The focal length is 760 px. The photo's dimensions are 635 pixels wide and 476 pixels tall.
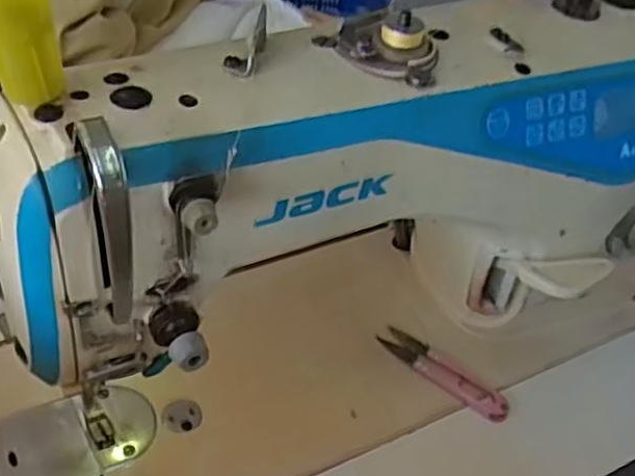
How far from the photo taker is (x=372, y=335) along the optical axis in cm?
53.7

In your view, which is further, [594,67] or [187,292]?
[594,67]

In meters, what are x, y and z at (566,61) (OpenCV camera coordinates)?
(0.130, -0.091, 0.404)

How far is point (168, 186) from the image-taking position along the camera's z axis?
321mm

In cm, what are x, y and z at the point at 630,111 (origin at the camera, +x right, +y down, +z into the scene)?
(17.3, -6.9, 42.9)

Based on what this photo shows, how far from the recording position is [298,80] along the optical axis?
353 mm

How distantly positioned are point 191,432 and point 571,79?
0.976 ft

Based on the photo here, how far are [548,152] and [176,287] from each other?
20.8 centimetres

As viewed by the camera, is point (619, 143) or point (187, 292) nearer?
point (187, 292)

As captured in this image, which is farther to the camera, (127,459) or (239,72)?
(127,459)

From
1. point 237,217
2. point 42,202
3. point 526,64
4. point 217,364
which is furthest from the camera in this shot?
point 217,364

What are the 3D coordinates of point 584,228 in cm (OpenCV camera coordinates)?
(16.2, -0.6, 46.6)

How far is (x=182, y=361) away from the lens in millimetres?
348

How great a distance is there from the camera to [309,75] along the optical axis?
1.175 ft

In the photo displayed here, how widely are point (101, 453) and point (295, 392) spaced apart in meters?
0.128

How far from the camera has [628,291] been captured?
1.919 ft

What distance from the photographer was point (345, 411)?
0.483 m

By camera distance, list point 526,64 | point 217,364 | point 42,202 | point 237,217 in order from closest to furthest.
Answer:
point 42,202, point 237,217, point 526,64, point 217,364

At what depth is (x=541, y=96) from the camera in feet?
1.310

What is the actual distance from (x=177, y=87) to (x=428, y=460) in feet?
0.929

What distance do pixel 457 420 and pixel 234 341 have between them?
160mm

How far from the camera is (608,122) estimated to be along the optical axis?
42.3cm

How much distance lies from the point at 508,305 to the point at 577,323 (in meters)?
0.064
